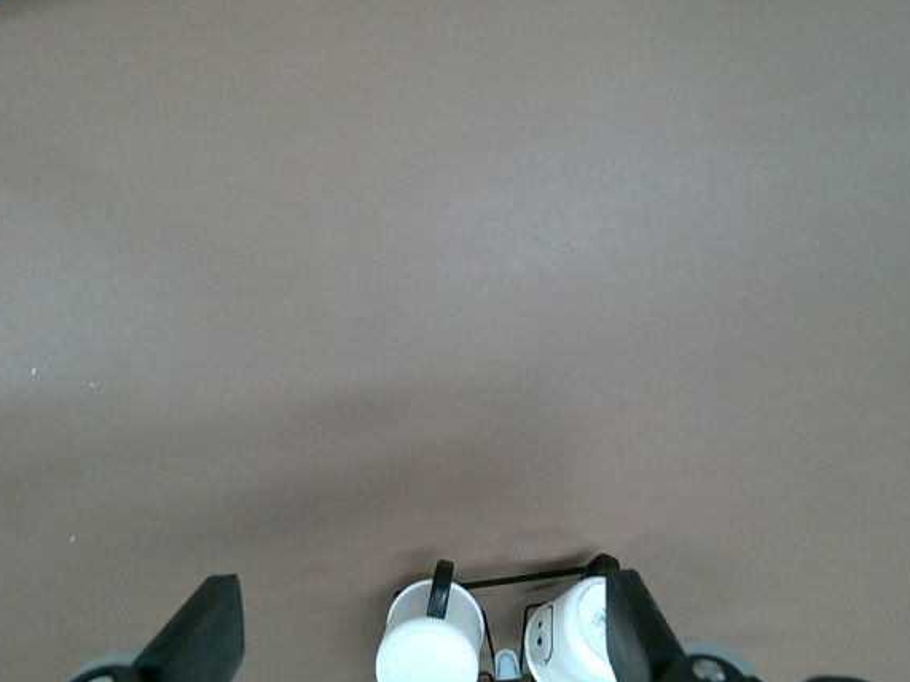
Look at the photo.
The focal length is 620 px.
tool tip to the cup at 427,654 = 0.384 metres.
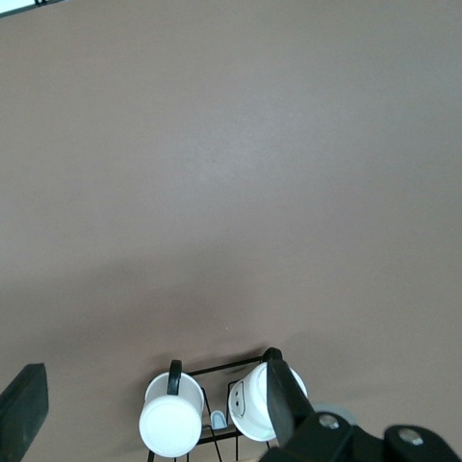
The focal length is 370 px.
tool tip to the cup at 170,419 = 0.388 metres.
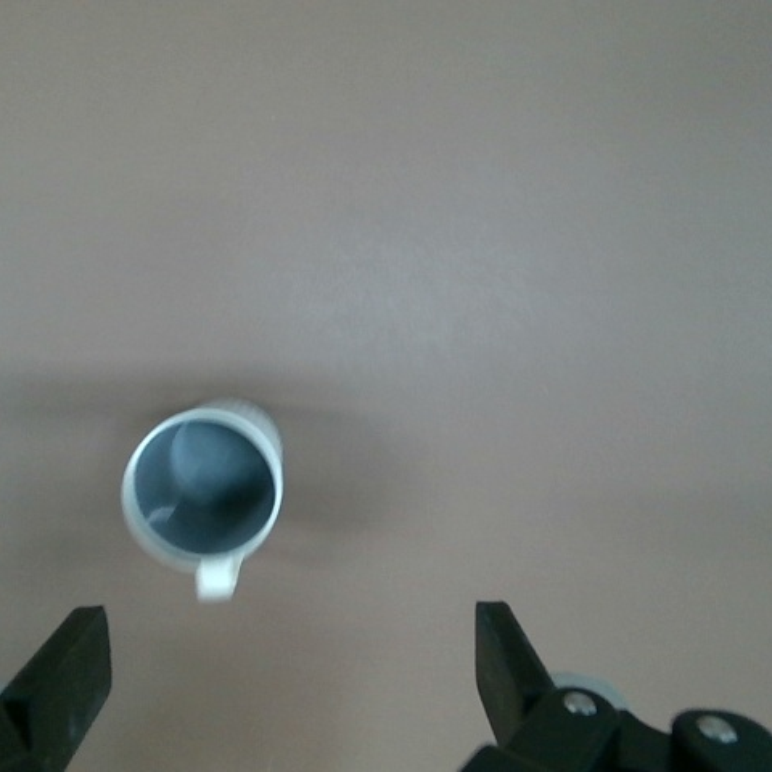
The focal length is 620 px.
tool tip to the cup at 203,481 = 0.267 metres.
